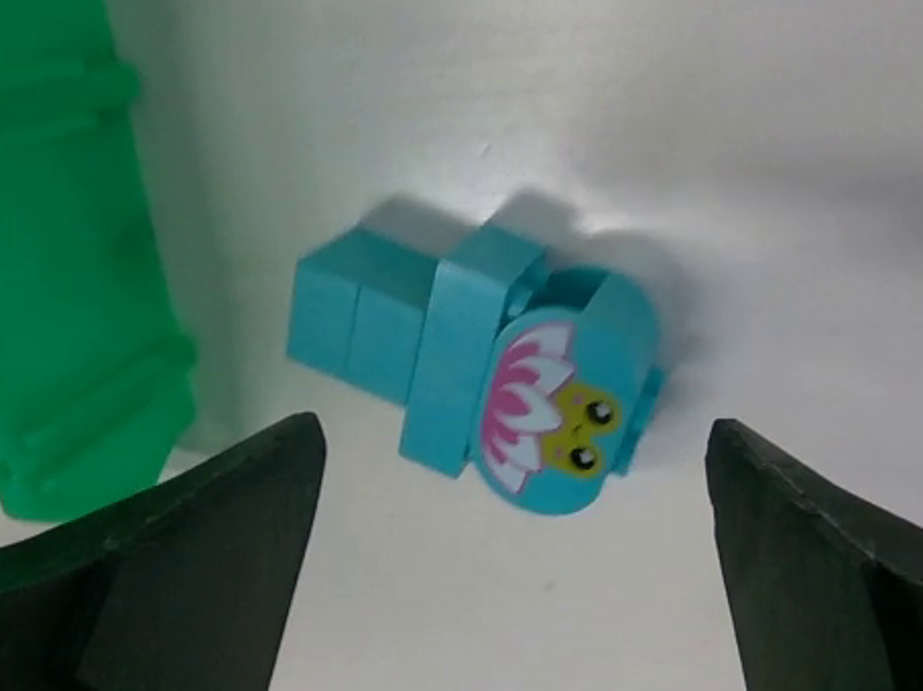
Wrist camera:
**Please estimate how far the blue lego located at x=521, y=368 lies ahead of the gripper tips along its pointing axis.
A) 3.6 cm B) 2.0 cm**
A

